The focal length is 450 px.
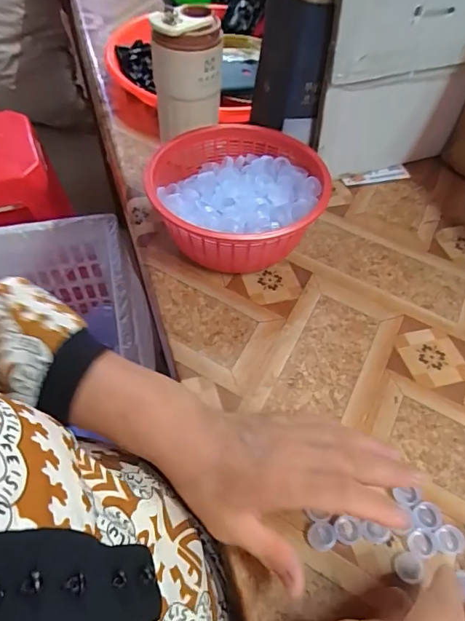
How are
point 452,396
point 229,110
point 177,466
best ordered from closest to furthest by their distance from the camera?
point 177,466
point 452,396
point 229,110

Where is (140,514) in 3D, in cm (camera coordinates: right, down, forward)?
(-5.9, 13.3, 27.5)

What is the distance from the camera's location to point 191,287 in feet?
1.580

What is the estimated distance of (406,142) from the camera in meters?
0.594

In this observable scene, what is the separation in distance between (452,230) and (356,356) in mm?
229

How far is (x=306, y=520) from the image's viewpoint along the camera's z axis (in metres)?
0.333

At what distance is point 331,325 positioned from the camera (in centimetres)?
45.6

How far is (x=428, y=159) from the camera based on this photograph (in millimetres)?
640

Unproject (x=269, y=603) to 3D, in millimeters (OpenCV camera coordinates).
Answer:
(26, 207, 295)

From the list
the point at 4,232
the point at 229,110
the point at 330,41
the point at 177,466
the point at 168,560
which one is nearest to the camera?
the point at 168,560

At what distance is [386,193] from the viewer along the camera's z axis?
1.941 feet

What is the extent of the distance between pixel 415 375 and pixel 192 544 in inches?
10.11

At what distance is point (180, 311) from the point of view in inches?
18.02

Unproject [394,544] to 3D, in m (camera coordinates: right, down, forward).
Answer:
(0.121, 0.178, 0.321)

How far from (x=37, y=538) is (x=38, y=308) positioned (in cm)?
20.6

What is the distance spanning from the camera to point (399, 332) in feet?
1.491

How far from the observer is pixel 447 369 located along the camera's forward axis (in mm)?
427

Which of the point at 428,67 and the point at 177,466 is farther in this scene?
the point at 428,67

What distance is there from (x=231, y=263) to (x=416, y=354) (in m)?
0.204

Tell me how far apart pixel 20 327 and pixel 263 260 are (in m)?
0.244

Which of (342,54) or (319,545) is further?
(342,54)

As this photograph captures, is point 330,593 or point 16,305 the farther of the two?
point 16,305

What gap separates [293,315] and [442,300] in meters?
0.160
